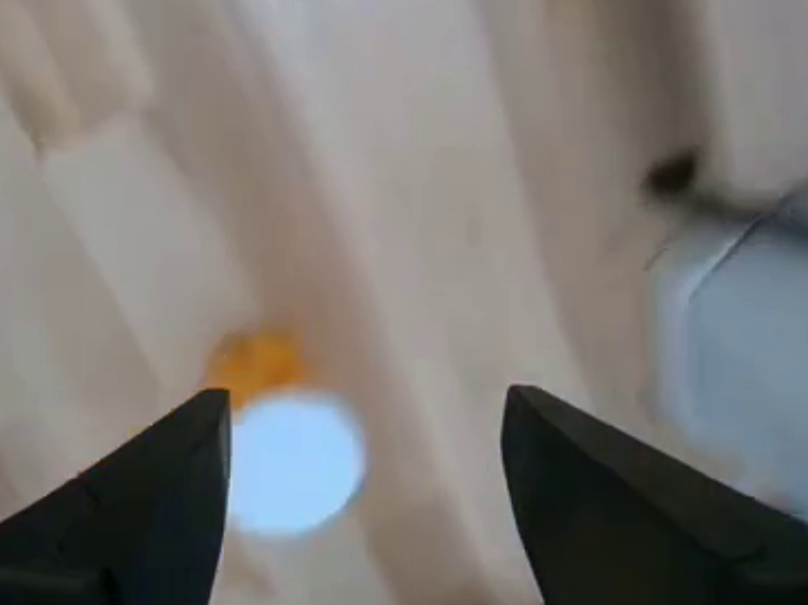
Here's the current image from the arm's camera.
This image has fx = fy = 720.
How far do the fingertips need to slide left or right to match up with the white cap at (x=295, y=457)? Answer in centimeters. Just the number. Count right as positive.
-1.3
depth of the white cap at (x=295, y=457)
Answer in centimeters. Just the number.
21.2
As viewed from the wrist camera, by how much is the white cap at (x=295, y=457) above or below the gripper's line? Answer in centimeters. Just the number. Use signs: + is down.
6.4
